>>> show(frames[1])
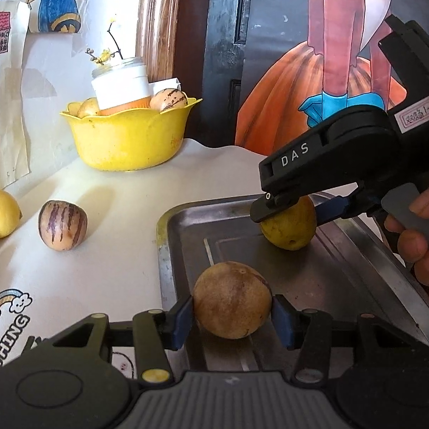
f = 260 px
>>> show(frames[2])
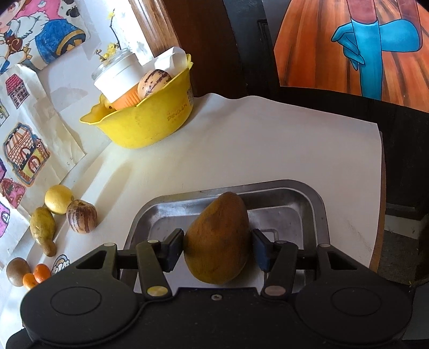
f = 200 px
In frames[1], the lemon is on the right.
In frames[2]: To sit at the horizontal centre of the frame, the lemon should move right.
